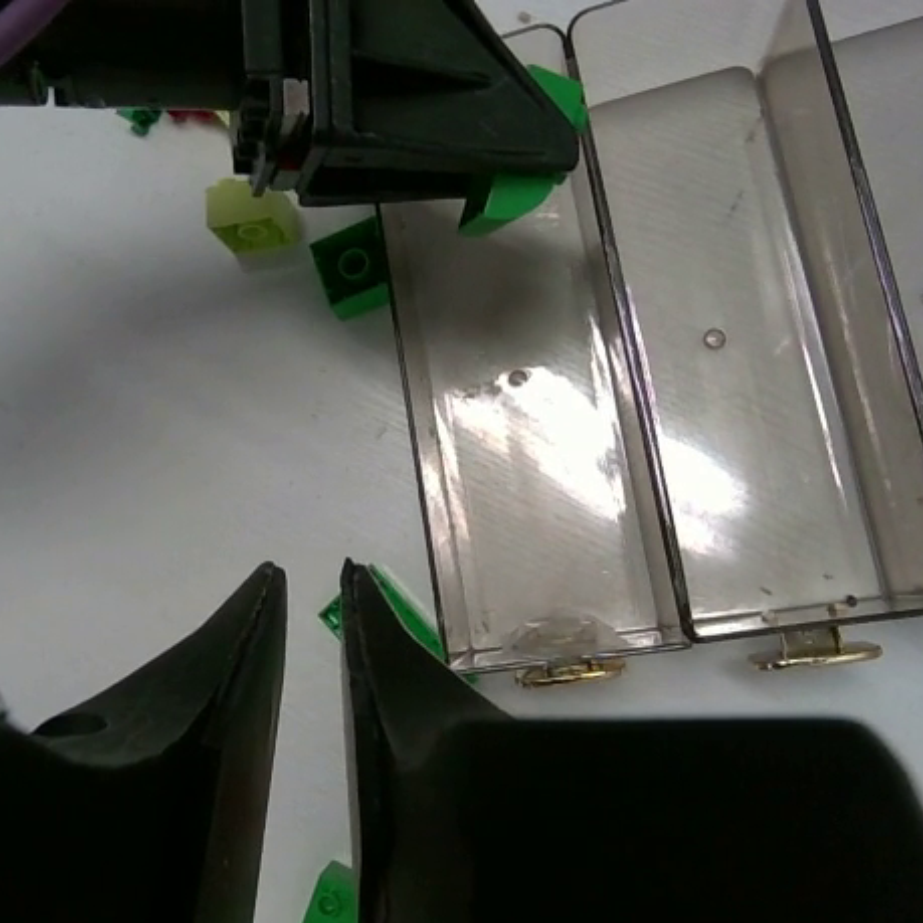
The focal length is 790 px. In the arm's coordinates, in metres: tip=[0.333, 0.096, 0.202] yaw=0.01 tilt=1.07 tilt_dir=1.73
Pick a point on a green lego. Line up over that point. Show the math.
Green lego: pixel (352, 266)
Spot straight below the gripper: (448, 606)
Error right in the image ≈ -0.037 m
Error up in the image ≈ 0.144 m
Image right, in the arm's axes = (cos(yaw), sin(yaw)) = (cos(0.01), sin(0.01)) = (1.000, 0.010)
Image up, in the arm's axes = (-sin(yaw), cos(yaw)) = (-0.010, 1.000)
Move = error right × image right + error up × image up = -0.037 × (1.000, 0.010) + 0.144 × (-0.010, 1.000) = (-0.038, 0.144) m
Goal = tip + move = (0.333, 0.096) + (-0.038, 0.144) = (0.295, 0.240) m
Length of the move = √((-0.038)² + 0.144²) = 0.149 m
Lined up to begin with (within 0.02 m)? 0.149 ≥ 0.02, so no
